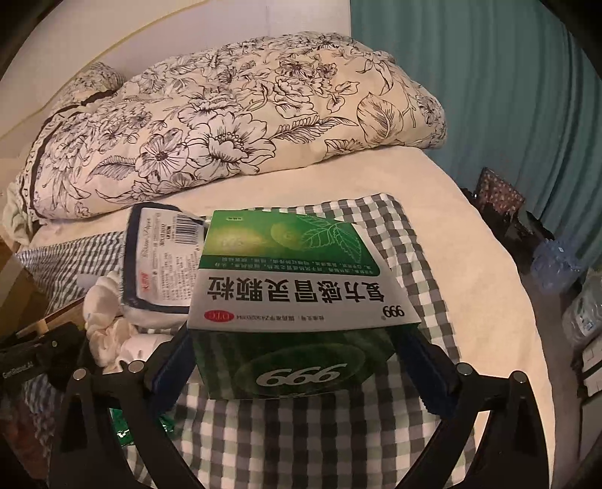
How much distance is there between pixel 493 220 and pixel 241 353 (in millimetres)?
1513

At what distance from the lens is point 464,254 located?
0.653 ft

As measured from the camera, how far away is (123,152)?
0.951 feet

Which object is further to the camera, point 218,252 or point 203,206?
point 203,206

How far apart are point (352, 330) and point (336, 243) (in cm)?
5.6

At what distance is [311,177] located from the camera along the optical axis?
0.332m

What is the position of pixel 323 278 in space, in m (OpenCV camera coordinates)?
(0.010, 0.011, 0.103)

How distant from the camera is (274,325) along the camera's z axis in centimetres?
7.8

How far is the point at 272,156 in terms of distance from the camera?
33.7 cm

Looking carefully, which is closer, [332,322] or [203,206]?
[332,322]

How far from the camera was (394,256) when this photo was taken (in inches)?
7.79

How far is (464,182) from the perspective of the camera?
121.0 cm

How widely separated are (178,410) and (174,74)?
0.665 metres

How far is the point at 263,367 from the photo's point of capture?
0.093 metres

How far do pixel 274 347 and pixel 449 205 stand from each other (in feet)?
0.938

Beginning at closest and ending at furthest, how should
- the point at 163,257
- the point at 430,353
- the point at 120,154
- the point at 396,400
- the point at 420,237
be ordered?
the point at 430,353
the point at 396,400
the point at 163,257
the point at 420,237
the point at 120,154

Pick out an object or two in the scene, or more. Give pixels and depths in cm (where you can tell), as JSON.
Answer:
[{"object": "pale wall", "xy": [187, 34]}, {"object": "bed", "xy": [470, 232], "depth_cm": 22.1}, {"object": "teal curtain", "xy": [488, 83]}]

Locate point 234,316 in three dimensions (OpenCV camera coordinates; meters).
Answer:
(-0.023, 0.023, 0.078)
